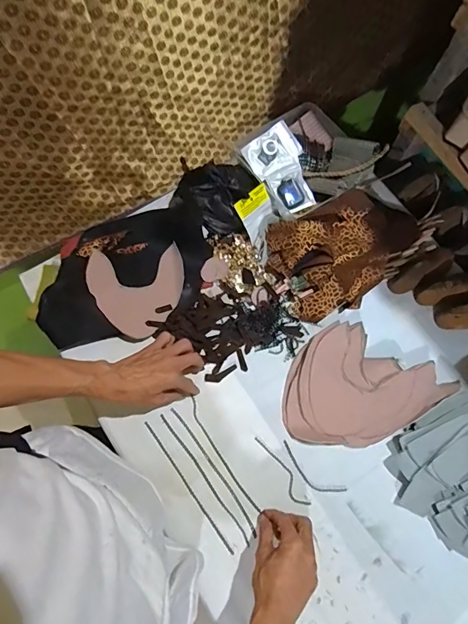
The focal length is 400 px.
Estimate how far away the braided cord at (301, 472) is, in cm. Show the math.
Opposite edges: (283, 441), (347, 491)
True size ≈ 12.8 cm
Size in the image = sqrt((347 - 283)^2 + (491 - 441)^2) = 81 px
Distance from the camera = focal length * true size / size in the image = 400 * 12.8 / 81 = 63.2 cm
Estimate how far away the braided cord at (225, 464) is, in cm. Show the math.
Opposite edges: (192, 402), (259, 512)
True size ≈ 20.8 cm
Size in the image = sqrt((259 - 192)^2 + (512 - 402)^2) = 129 px
Distance from the camera = focal length * true size / size in the image = 400 * 20.8 / 129 = 64.5 cm
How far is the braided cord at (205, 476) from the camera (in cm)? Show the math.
Opposite edges: (161, 414), (247, 545)
True size ≈ 24.7 cm
Size in the image = sqrt((247 - 161)^2 + (545 - 414)^2) = 157 px
Distance from the camera = focal length * true size / size in the image = 400 * 24.7 / 157 = 62.9 cm
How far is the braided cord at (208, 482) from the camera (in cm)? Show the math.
Opposite edges: (170, 409), (255, 536)
True size ≈ 24.1 cm
Size in the image = sqrt((255 - 170)^2 + (536 - 409)^2) = 153 px
Distance from the camera = focal length * true size / size in the image = 400 * 24.1 / 153 = 63.0 cm
